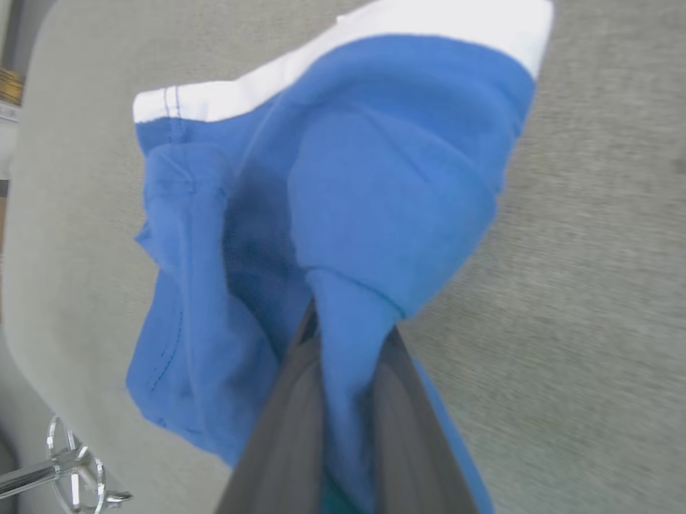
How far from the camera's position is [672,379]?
0.122 metres

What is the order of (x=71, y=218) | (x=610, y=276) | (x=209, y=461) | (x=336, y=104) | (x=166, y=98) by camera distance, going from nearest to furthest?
1. (x=336, y=104)
2. (x=610, y=276)
3. (x=166, y=98)
4. (x=209, y=461)
5. (x=71, y=218)

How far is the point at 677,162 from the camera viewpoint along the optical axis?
12.5 centimetres

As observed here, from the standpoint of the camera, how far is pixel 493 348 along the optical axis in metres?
0.150

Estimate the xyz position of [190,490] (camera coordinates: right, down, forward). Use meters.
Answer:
(-0.107, 0.165, 0.248)

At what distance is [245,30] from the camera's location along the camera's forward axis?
0.228m

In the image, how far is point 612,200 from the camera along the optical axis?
133mm

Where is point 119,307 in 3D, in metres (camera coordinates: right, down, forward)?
(-0.177, 0.040, 0.279)

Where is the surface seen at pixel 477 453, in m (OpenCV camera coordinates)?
(0.057, 0.083, 0.152)

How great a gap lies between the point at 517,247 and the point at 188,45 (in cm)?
25.9

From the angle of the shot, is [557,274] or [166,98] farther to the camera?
[166,98]

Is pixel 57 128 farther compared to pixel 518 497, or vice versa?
pixel 57 128

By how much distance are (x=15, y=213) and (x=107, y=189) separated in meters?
0.215

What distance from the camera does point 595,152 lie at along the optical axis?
13.6cm

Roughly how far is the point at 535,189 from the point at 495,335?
6.1 centimetres

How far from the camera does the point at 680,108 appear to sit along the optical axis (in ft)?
0.410

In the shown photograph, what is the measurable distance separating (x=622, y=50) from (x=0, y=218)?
1.928 m

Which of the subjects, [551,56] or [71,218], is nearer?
[551,56]

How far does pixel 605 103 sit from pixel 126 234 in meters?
0.304

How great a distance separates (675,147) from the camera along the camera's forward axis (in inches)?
4.92

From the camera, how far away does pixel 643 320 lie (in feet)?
0.417

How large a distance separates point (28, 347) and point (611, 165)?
0.528 metres

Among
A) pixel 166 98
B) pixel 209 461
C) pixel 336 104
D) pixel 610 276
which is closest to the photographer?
pixel 336 104
